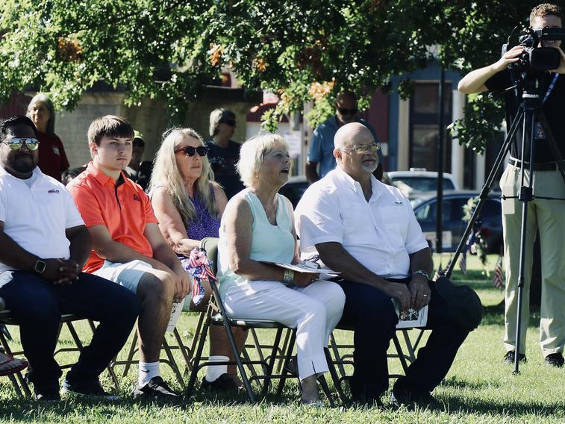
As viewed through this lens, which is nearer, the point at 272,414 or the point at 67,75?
the point at 272,414

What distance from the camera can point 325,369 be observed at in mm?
11088

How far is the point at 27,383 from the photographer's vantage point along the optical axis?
39.3 feet

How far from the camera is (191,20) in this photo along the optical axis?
21854 mm

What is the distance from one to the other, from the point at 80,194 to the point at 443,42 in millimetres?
10167

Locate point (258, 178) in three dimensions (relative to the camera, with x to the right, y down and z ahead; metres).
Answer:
(-0.13, -0.18, 12.20)

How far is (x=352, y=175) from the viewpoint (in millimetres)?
12417

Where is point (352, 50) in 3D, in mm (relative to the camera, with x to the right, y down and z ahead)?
(671, -1547, 21692)

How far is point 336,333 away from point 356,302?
698 cm

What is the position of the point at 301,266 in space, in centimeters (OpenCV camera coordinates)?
(10, 29, 1191)

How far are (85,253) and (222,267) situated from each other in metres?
0.74

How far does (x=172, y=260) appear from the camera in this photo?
1300 cm

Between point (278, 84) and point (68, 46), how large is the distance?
2.13 metres

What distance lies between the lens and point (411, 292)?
11786mm

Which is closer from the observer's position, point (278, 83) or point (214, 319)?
point (214, 319)

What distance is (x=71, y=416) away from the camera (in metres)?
10.5

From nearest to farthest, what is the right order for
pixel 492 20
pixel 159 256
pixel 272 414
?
pixel 272 414 → pixel 159 256 → pixel 492 20

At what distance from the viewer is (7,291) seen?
11343 mm

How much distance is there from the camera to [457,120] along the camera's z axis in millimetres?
23184

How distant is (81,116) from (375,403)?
13.8 metres

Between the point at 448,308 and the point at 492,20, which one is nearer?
the point at 448,308

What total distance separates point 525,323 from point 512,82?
167 centimetres

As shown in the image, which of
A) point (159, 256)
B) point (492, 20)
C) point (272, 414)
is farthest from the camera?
point (492, 20)
